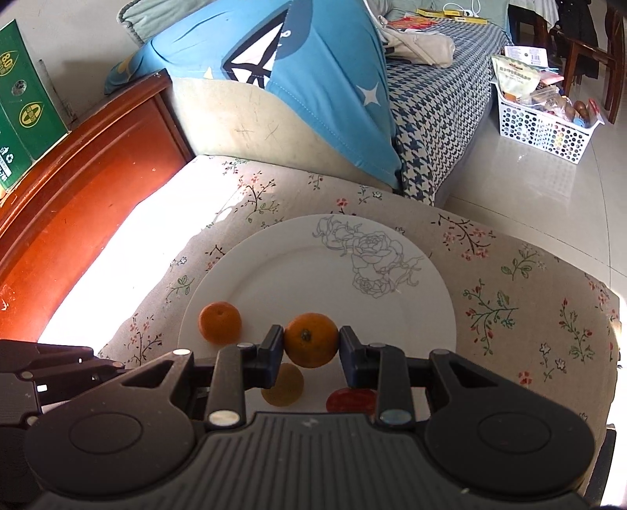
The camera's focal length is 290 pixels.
(1) From where this photo was taken, how far away is the surface at 303,24? (Unit: m) Digits only.
Solution: 0.176
(2) Depth-wise, which is further back, the orange at 312,339 or the plate at 306,271?
Solution: plate
(3) Say the depth of the surface at 438,34. (Unit: m) Digits only.
Solution: 0.381
(4) Looking at this photo, what's the depth of the blue pillow at 306,79? (Unit: m) Digits only.
Solution: 0.216
(5) Depth estimate for the surface at 514,312, please. (Unit: m) Digits only.
Solution: 0.173
